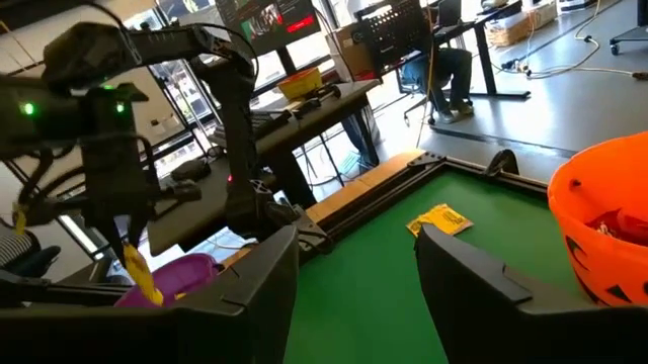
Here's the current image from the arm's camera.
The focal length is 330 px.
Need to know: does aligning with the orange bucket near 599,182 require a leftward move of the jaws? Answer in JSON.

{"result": false}

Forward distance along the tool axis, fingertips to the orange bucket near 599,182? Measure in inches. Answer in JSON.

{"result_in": 8.6}

